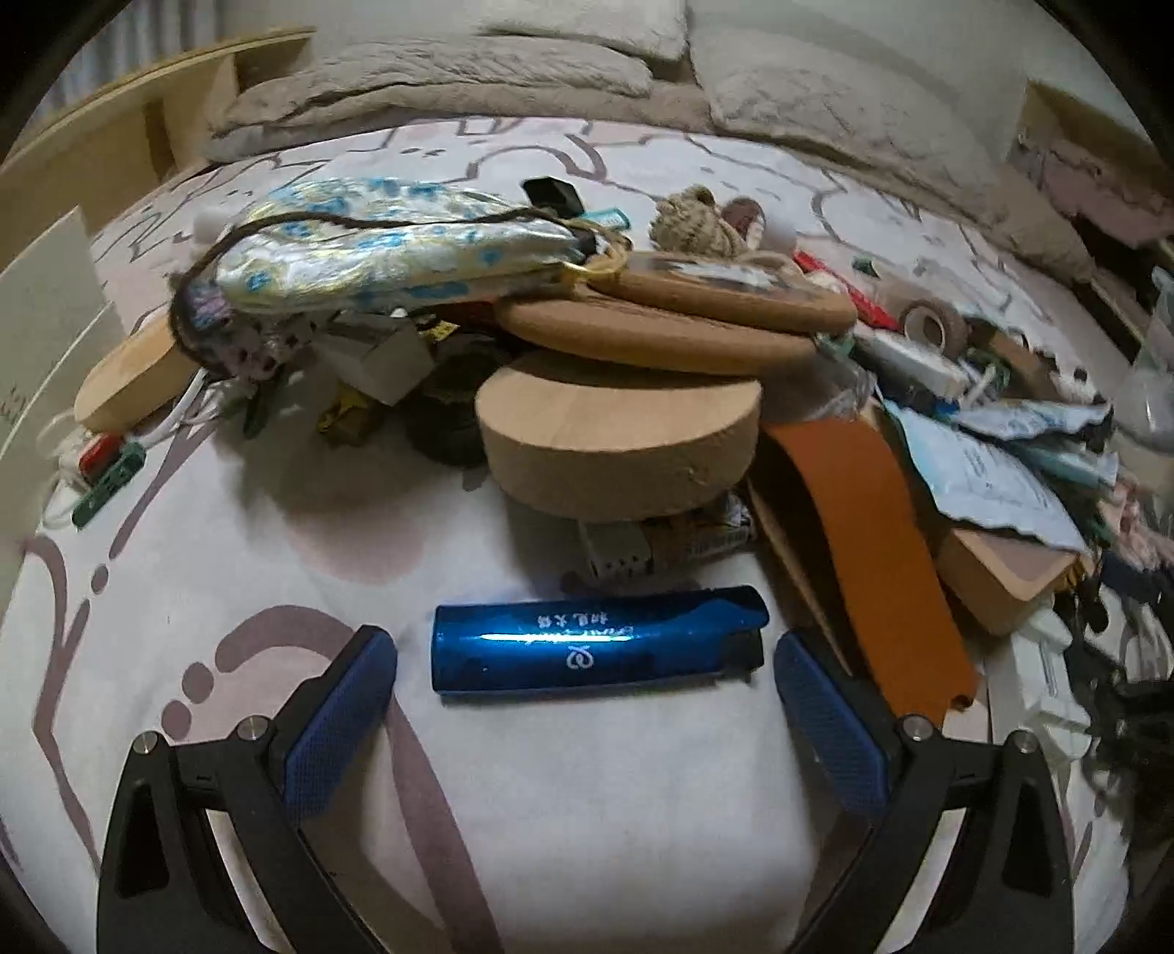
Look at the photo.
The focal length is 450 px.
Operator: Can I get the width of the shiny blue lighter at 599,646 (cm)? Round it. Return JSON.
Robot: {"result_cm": 2}
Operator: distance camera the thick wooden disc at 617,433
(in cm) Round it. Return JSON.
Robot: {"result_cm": 8}
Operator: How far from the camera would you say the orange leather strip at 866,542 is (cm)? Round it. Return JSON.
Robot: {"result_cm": 9}
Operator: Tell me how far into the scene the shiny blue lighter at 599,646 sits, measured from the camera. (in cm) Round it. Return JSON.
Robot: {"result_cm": 10}
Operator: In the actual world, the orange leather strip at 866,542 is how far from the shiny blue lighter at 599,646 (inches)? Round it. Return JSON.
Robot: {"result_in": 3}
